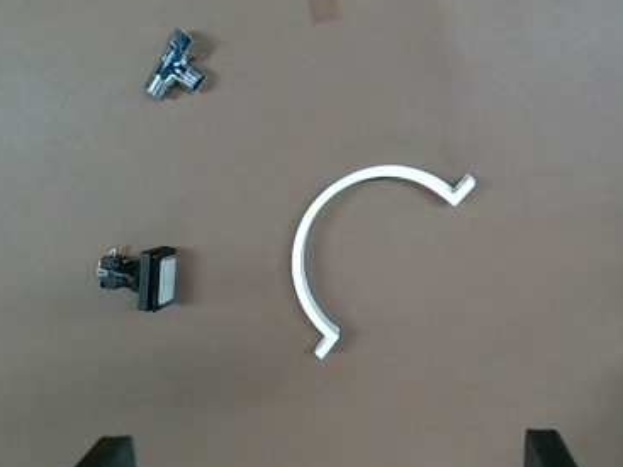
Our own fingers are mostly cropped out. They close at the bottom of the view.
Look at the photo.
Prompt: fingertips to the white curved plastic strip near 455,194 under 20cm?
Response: No.

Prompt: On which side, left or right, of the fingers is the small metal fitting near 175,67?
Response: Left.

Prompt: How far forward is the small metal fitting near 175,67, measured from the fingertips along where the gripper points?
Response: About 38.6cm.

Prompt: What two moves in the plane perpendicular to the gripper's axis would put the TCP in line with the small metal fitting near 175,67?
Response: 15.4cm left; 13.6cm up.

